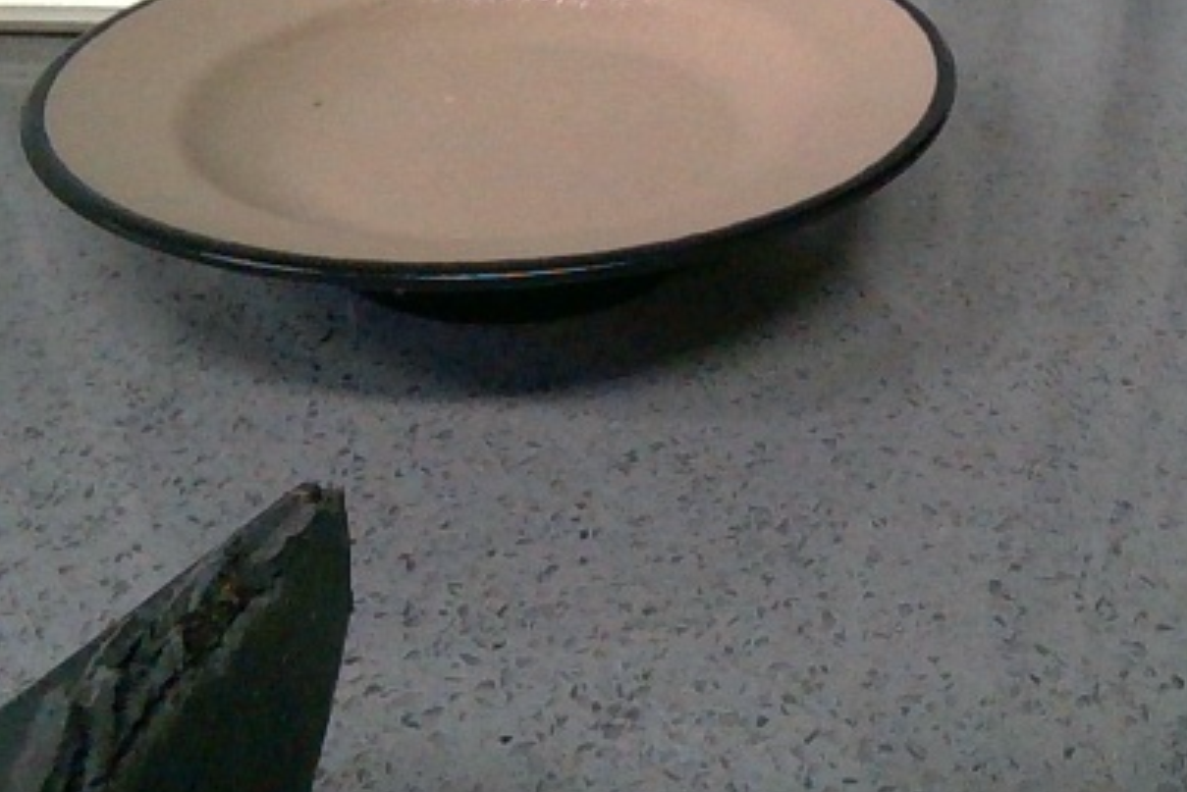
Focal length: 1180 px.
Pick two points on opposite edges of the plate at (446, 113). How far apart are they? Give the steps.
Real size ≈ 21.2 cm
Edges: (24, 142), (953, 84)
Apparent size = √((953 − 24)² + (142 − 84)²) = 931 px
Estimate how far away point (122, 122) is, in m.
0.280
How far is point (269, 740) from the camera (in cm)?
8.6
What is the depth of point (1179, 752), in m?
0.179
